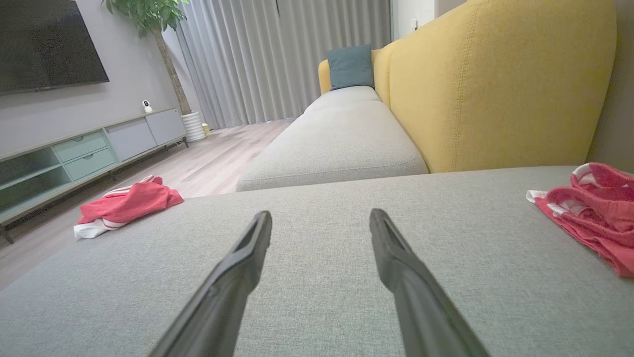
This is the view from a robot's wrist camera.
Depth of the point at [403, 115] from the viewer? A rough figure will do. roughly 100cm
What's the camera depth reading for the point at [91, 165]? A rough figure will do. roughly 195cm
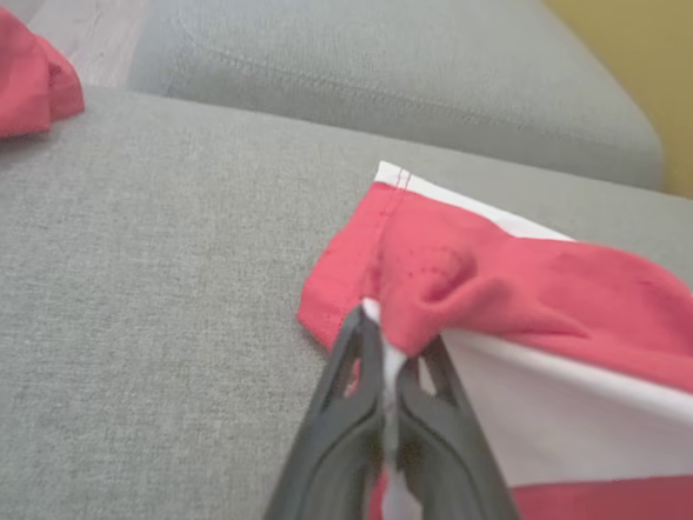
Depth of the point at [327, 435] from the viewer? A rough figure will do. roughly 7cm
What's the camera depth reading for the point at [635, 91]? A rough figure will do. roughly 73cm
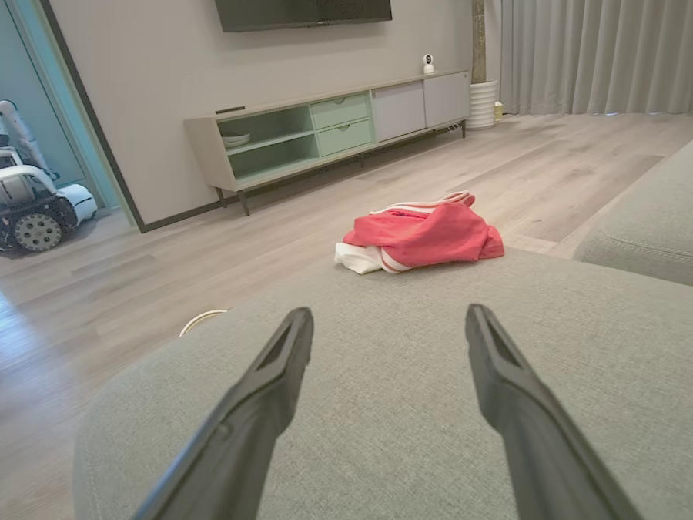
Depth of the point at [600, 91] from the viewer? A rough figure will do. roughly 310cm
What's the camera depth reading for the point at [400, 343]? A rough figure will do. roughly 31cm
